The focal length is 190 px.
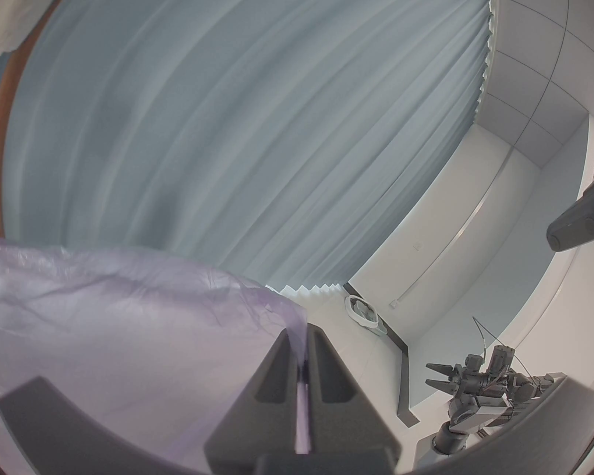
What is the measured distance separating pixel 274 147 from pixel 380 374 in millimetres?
1531

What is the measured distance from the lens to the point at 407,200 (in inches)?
57.31

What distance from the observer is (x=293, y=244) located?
86.9 centimetres

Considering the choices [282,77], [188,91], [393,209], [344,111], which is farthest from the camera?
[393,209]

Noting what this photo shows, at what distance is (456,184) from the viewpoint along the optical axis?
1581mm

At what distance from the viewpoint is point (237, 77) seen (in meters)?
0.311

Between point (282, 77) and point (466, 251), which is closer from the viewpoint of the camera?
point (282, 77)

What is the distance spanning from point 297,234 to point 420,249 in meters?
1.555

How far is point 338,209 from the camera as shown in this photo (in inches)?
35.31

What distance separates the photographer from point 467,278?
4.919 feet

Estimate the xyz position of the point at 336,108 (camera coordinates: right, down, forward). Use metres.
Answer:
(0.116, -0.375, 0.480)

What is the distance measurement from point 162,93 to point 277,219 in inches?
21.10

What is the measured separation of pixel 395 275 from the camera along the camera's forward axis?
1.832m

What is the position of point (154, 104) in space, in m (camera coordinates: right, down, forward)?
(-0.225, -0.207, 0.215)

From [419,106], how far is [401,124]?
0.519 ft

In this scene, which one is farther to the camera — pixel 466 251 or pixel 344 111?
pixel 466 251

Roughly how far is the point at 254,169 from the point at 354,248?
105.3cm

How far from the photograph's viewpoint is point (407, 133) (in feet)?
2.608

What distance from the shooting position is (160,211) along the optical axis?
385mm

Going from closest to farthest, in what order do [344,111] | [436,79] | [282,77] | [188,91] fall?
[188,91] < [282,77] < [344,111] < [436,79]

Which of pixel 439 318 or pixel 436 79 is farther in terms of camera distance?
pixel 439 318

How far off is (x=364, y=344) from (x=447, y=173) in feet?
6.130

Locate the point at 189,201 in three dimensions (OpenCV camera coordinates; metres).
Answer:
(-0.241, -0.080, 0.389)
